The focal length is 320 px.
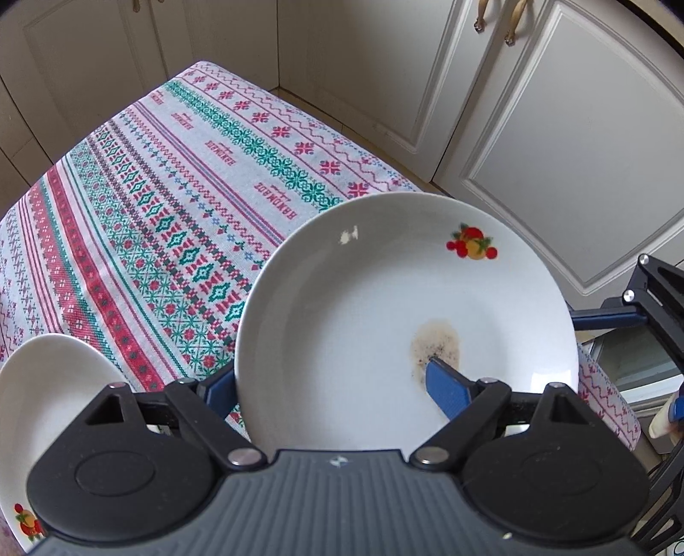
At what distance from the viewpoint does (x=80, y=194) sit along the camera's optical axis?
0.669 ft

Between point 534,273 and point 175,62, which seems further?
point 175,62

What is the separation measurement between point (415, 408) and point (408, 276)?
0.071 metres

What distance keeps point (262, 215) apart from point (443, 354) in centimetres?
14.2

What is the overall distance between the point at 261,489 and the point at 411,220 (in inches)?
5.89

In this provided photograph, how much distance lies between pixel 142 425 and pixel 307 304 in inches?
3.96

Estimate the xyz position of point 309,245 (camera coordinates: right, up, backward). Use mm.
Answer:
(-14, 21, -155)

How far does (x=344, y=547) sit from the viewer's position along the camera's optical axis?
3.6 centimetres

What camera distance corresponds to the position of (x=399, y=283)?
171mm

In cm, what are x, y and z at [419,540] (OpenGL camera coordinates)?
(1.3, -3.9, -3.7)

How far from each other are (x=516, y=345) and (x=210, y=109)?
308 mm

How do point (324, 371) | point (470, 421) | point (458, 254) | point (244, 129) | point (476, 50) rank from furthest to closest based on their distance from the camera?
point (476, 50)
point (244, 129)
point (458, 254)
point (324, 371)
point (470, 421)

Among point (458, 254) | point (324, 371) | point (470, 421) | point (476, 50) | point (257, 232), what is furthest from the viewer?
point (476, 50)

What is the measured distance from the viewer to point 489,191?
69.4 cm

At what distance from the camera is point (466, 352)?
165 millimetres

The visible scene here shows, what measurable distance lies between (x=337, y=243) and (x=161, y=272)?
117 millimetres

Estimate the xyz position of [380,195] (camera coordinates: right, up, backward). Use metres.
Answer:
(0.022, 0.049, -0.163)

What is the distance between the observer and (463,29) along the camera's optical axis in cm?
41.8

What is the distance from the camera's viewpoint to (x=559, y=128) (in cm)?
44.2

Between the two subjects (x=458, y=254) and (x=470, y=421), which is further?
(x=458, y=254)

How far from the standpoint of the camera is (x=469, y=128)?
606 millimetres

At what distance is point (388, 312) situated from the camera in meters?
0.167

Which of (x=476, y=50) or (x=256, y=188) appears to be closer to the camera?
(x=256, y=188)
